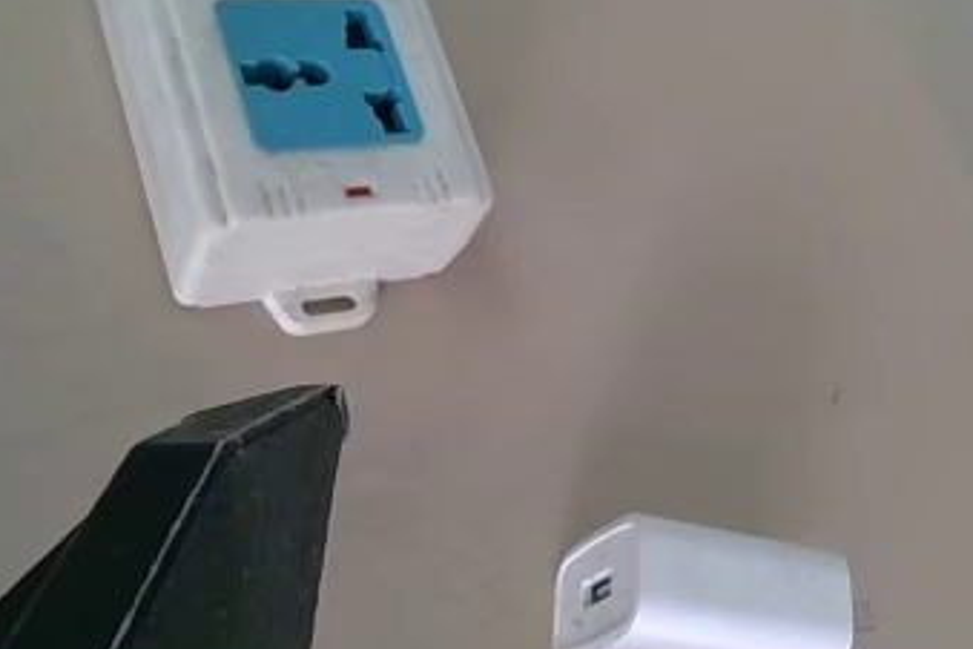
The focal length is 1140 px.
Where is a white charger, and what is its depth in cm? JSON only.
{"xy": [704, 607], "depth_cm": 20.7}
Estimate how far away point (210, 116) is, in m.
0.193
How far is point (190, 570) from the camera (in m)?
0.068
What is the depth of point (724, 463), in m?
0.269
